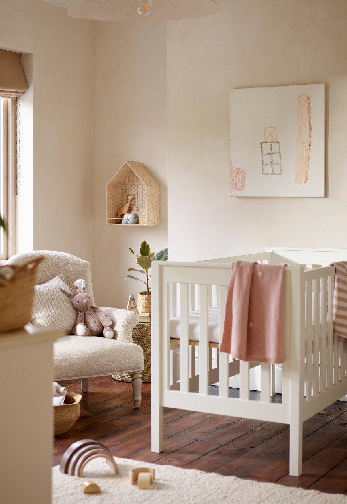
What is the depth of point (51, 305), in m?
3.240
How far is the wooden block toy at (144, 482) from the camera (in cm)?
213.5
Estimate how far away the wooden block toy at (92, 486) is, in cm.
209.8
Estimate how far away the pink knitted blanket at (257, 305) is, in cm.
227.7
